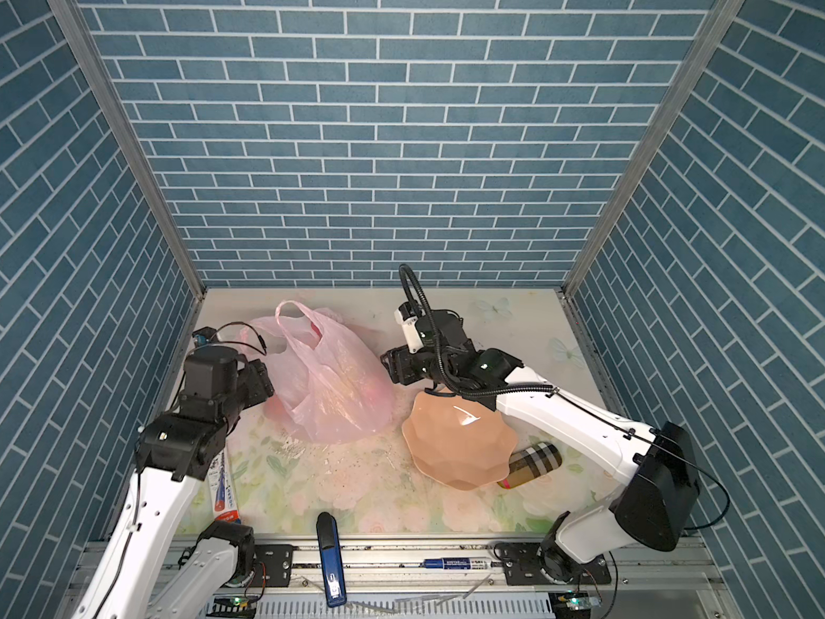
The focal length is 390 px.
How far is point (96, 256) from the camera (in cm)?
80.1
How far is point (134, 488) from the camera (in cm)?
43.4
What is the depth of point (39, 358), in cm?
66.1
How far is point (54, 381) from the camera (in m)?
0.69
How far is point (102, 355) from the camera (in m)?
0.82
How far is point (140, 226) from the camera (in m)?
0.97
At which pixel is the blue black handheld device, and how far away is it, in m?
(327, 533), 0.774 m
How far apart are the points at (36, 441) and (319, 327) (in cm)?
52.9
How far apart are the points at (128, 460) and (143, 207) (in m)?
0.62
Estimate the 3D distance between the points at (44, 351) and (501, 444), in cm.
93.1
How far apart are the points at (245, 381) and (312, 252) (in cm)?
62.2
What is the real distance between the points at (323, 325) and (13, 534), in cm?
61.1
